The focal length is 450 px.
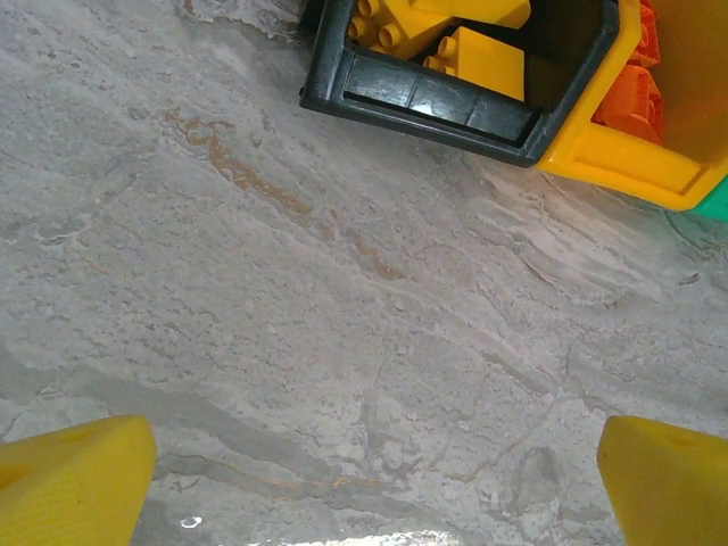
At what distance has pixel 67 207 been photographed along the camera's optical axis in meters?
0.165

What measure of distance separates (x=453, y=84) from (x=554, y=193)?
11.1 cm

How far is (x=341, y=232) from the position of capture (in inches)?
8.14

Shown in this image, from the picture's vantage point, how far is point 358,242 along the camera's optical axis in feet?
0.687

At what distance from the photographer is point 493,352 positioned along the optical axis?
230 millimetres

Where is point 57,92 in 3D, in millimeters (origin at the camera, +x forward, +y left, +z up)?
(169, 120, 69)

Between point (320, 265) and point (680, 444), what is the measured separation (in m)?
0.150

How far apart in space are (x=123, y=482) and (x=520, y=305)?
20.5cm

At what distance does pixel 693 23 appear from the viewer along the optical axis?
0.275 metres

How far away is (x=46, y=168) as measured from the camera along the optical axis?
0.538 ft

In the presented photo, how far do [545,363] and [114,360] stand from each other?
206 mm

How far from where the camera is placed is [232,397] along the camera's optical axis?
0.583ft

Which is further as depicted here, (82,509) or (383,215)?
(383,215)

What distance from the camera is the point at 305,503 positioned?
182 millimetres

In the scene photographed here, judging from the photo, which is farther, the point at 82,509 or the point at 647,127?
the point at 647,127

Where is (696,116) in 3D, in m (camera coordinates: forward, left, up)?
(0.266, -0.197, 0.095)

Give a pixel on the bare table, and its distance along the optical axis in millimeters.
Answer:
(342, 286), 203 millimeters

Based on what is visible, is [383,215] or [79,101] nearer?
[79,101]
